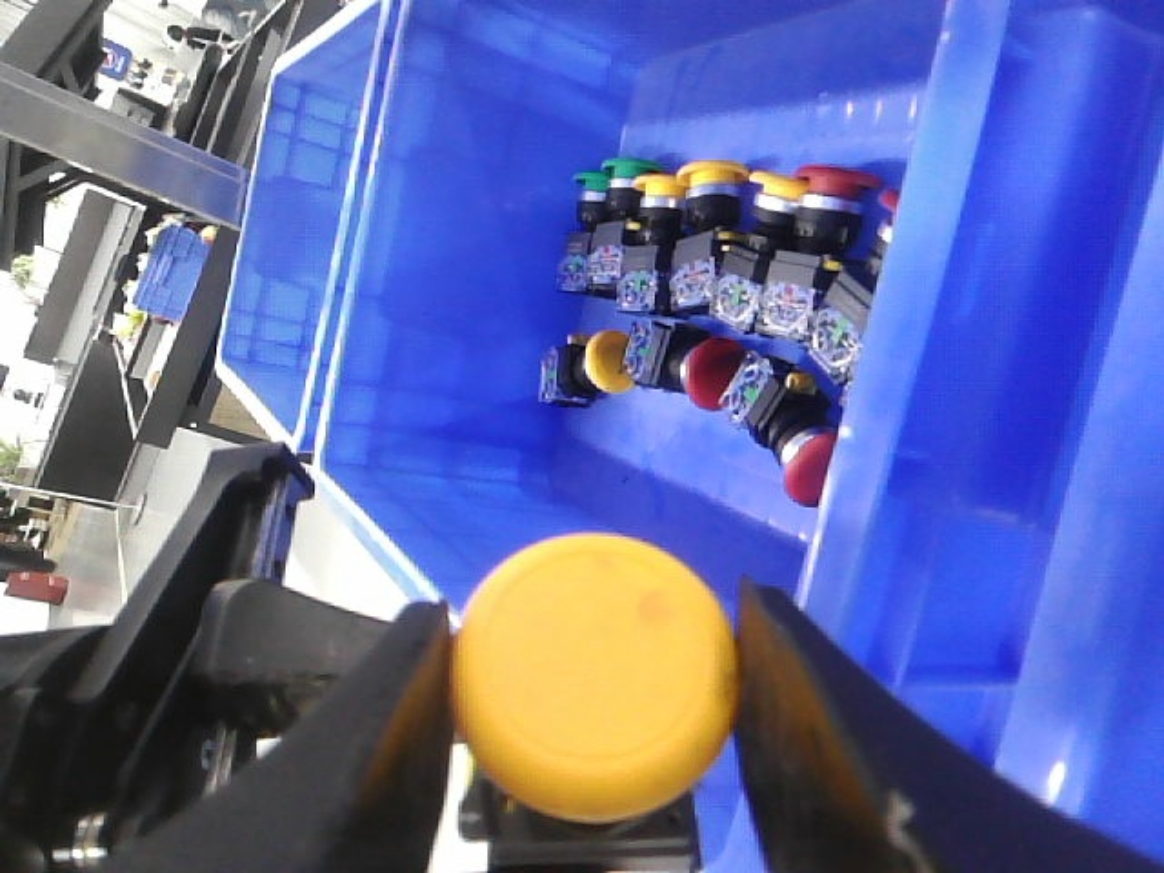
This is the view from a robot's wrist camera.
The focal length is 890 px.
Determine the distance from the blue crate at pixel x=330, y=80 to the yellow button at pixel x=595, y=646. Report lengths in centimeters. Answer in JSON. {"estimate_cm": 75.2}
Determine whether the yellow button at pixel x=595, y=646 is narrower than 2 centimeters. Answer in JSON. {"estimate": false}
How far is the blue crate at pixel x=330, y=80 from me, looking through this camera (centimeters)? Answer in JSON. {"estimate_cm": 75.2}
